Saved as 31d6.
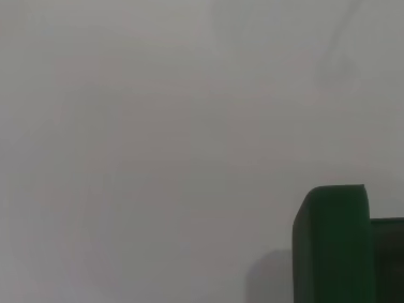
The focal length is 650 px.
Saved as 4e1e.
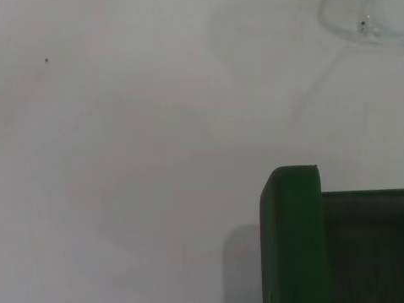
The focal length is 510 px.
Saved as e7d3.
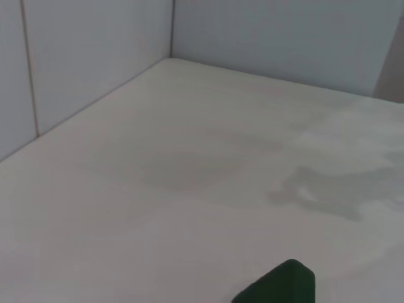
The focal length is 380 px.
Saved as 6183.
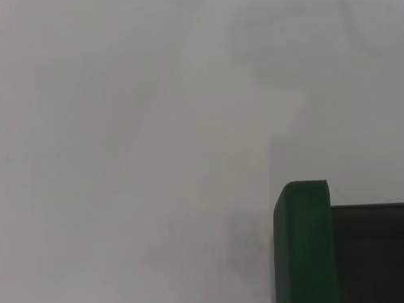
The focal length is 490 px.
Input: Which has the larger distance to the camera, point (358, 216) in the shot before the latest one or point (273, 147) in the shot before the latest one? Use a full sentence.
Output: Between point (273, 147) in the shot before the latest one and point (358, 216) in the shot before the latest one, the one that lies farther from the camera is point (273, 147) in the shot before the latest one.
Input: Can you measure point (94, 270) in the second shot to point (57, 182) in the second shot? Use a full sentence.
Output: The distance separating point (94, 270) in the second shot and point (57, 182) in the second shot is roughly 6.6 cm.
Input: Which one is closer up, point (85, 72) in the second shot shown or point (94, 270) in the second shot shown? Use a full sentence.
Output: Between point (85, 72) in the second shot shown and point (94, 270) in the second shot shown, the lens is nearest to point (94, 270) in the second shot shown.
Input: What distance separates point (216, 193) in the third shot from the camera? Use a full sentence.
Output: The z-distance from the camera to point (216, 193) in the third shot is 40.0 cm.
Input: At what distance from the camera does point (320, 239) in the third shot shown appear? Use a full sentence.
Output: From where the picture was taken, point (320, 239) in the third shot shown is about 35.6 cm away.
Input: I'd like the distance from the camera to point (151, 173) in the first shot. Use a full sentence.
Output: Looking through the camera, point (151, 173) in the first shot is about 31.5 cm away.
